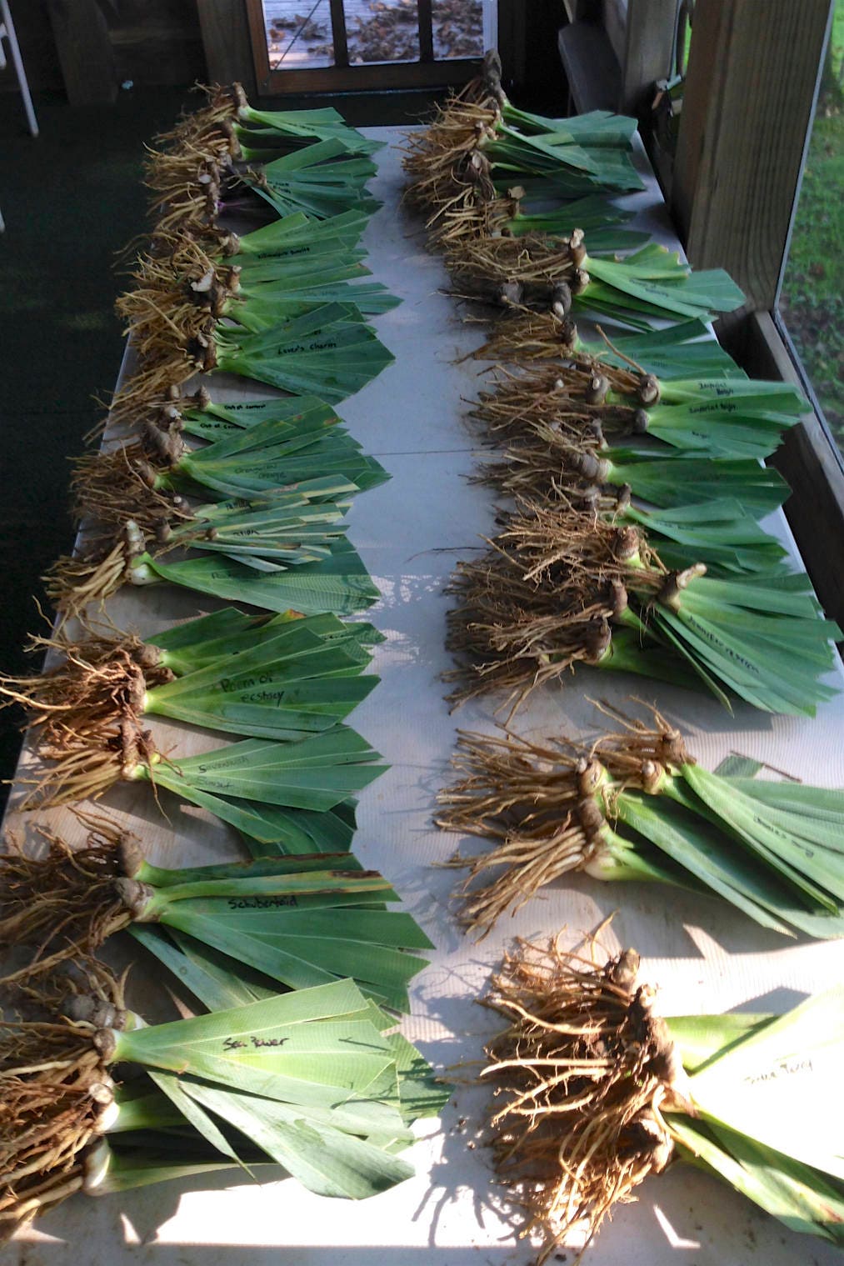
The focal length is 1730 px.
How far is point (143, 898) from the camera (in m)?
1.815
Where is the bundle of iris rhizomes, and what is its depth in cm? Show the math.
Location: (515, 167)
Edges: (404, 165), (634, 170)
Apparent span = sqrt((634 - 404)^2 + (170 - 165)^2) = 230 px
Actual span ≈ 34.0 cm
Depth = focal length * actual span / apparent span = 1730 * 34.0 / 230 = 255.7 cm
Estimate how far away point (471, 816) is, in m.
1.881
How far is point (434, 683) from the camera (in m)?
1.995
